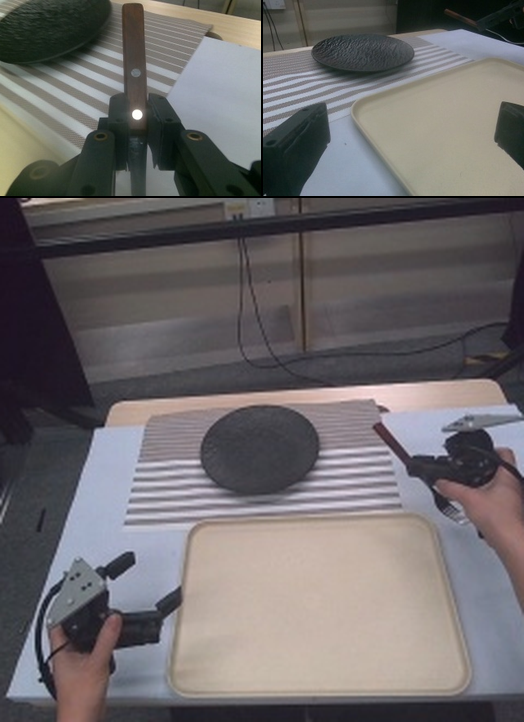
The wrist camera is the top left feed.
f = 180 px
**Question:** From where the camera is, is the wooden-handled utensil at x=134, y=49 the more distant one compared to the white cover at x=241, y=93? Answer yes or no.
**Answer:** No

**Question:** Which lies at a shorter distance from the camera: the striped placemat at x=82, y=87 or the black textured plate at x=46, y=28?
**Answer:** striped placemat

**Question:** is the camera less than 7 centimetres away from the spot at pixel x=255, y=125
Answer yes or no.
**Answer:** No

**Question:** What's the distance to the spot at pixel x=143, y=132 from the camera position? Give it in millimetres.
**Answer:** 87

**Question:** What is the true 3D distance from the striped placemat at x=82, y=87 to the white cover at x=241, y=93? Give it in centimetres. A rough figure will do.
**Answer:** 18

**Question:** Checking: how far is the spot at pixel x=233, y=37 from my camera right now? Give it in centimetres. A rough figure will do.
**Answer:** 28

